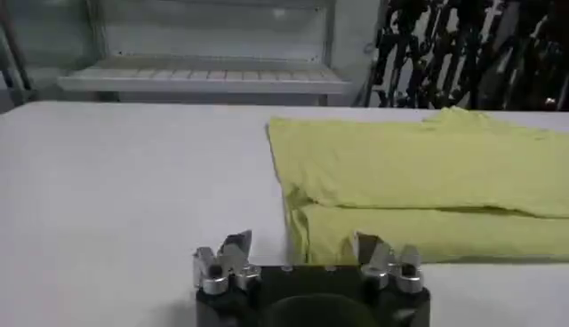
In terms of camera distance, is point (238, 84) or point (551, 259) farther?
point (238, 84)

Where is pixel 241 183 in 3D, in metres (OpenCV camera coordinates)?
(-0.045, 0.017, 0.303)

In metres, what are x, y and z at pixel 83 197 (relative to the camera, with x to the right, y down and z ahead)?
(-0.184, 0.028, 0.265)

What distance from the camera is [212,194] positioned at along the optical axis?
28.2cm

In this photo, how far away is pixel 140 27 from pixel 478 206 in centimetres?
126.4

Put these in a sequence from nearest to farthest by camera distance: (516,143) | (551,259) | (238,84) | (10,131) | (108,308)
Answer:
(108,308), (551,259), (10,131), (516,143), (238,84)

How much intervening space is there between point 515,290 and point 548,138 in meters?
0.40

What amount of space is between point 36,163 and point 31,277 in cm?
18.0

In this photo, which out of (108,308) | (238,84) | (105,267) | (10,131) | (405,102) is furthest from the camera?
(405,102)

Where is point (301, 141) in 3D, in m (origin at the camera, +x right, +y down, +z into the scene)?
(0.022, -0.034, 0.397)

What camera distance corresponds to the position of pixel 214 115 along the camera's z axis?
47.5 cm

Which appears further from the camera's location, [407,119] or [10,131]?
[407,119]

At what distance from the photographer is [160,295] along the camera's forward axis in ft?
0.60

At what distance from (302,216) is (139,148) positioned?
228 mm

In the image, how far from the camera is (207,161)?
0.34 meters

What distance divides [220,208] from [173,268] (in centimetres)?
7.2

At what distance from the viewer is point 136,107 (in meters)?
0.49

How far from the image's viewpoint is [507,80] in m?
1.21

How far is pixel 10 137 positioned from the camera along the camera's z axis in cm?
36.3

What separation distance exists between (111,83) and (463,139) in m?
0.92

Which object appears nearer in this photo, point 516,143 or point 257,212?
point 257,212

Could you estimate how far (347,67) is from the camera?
1.04 meters

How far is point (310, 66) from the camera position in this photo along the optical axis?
1.19 meters
